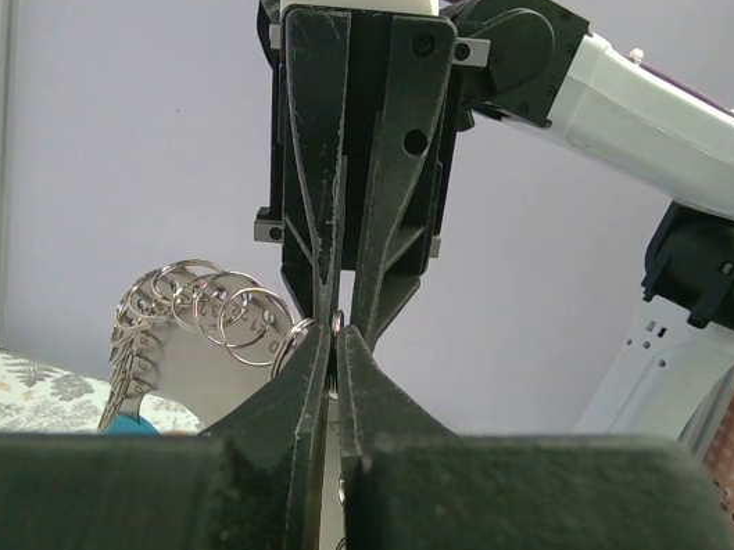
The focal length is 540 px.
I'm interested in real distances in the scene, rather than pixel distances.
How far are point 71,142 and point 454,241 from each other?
54.6 cm

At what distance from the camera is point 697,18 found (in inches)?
24.90

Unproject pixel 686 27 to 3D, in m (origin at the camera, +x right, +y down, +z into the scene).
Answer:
(0.373, -0.291, 0.635)

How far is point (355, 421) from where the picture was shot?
3.25 inches

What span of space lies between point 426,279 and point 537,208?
171mm

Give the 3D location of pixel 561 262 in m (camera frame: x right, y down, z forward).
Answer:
(0.256, -0.017, 0.723)

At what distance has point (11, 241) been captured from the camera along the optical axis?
30.41 inches

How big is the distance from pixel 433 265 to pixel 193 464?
709mm

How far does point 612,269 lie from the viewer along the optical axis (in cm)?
72.1

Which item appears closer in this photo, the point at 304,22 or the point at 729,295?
the point at 304,22

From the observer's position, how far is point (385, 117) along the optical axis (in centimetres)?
17.7

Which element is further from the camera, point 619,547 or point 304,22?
point 304,22

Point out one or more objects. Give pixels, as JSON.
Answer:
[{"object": "grey fob", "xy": [182, 378]}]

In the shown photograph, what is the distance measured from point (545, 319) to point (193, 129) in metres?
0.542

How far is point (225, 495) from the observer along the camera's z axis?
0.036 m

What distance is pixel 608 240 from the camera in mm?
711

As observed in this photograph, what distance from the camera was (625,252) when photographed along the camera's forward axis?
2.343 feet

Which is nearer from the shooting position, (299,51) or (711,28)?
(299,51)
